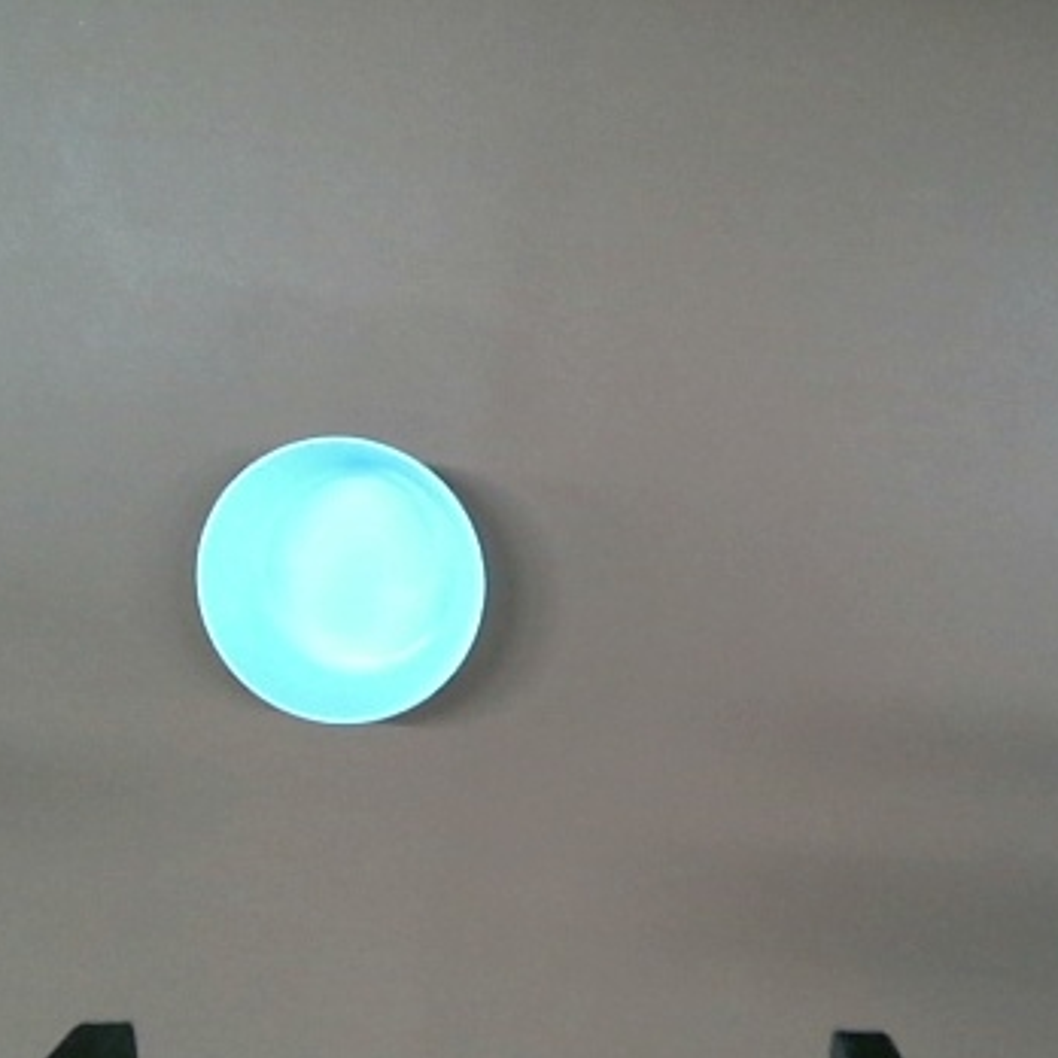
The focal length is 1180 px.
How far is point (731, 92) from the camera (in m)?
0.49
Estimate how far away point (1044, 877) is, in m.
0.55
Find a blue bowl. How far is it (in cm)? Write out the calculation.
Pixel: (342, 582)
Endpoints: (237, 476), (446, 685)
Size in pixels = √((446 - 237)² + (685 - 476)²) = 296 px
Real size ≈ 12.2 cm
Distance from the camera = focal length · real size / size in pixels = 1180 · 12.2 / 296 = 48.6 cm
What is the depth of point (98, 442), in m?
0.52
